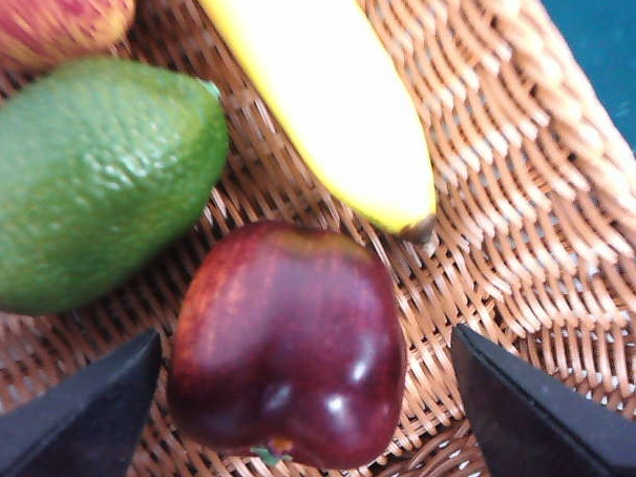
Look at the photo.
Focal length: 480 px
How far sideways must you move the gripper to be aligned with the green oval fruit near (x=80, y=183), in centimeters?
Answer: Something like 5.5 centimeters to the left.
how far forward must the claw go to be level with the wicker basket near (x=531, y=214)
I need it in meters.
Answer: Approximately 0.028 meters.
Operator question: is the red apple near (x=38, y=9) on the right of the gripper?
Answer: No.
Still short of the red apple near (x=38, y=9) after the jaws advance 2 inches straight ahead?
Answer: No.
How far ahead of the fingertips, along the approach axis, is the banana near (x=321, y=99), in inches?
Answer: 1.2 inches from the fingertips.
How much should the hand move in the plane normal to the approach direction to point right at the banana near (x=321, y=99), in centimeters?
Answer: Move 0.3 centimeters to the right and 5.7 centimeters up.
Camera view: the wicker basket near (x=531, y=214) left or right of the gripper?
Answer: Hmm, right.
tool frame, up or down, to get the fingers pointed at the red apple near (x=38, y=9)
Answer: Shift up.
